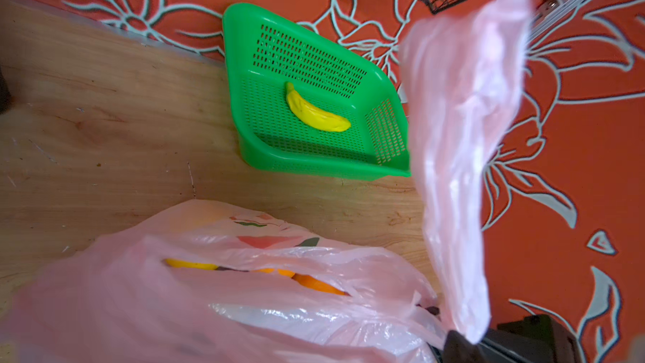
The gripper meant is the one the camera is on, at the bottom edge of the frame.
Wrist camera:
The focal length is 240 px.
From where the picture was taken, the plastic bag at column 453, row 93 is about 0.064 meters away.
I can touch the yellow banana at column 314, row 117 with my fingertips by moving 0.011 meters to the left, 0.022 meters up and 0.433 meters forward.
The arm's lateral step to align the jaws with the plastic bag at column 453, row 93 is 0.035 meters to the right.
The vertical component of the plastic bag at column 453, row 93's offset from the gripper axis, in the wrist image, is 0.084 meters up.
